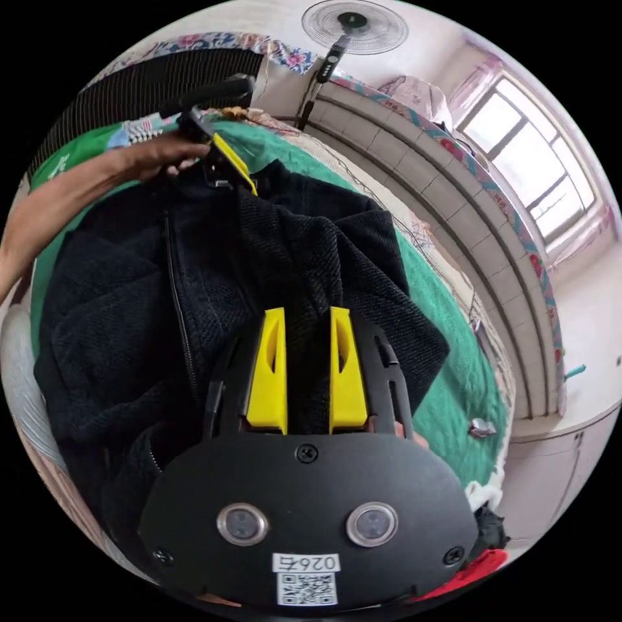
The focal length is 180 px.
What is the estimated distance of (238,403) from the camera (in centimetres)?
6.4

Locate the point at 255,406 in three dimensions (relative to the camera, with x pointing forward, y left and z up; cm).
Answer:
(6.4, 2.2, -3.5)

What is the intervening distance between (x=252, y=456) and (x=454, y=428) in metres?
0.336

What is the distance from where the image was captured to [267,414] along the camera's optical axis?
0.062 meters

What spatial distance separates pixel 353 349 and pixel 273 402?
0.045 metres

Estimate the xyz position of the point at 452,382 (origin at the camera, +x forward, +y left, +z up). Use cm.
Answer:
(24.0, -23.4, -11.2)

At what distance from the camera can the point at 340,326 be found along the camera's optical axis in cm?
10.1

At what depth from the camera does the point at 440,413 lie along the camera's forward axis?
0.209m

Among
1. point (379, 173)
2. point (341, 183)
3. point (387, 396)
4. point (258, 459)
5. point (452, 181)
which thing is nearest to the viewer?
point (258, 459)

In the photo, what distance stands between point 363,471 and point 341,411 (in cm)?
2.5

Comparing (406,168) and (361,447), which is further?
(406,168)

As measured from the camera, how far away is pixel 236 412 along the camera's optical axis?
61mm

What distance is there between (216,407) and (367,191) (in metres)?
0.560

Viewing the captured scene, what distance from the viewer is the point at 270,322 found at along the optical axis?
0.339 feet

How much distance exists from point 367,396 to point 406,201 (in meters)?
1.217

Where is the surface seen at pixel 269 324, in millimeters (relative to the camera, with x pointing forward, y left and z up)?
(102, 24, -5)

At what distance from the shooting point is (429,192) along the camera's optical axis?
2.487 ft

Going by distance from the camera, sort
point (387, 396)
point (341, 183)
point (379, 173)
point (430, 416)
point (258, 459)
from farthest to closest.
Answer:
point (379, 173) > point (341, 183) > point (430, 416) > point (387, 396) > point (258, 459)

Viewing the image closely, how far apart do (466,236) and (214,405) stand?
1232 millimetres

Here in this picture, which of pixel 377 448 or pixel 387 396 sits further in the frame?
pixel 387 396

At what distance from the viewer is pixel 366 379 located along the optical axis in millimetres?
74

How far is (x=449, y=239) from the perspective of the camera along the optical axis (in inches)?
32.85
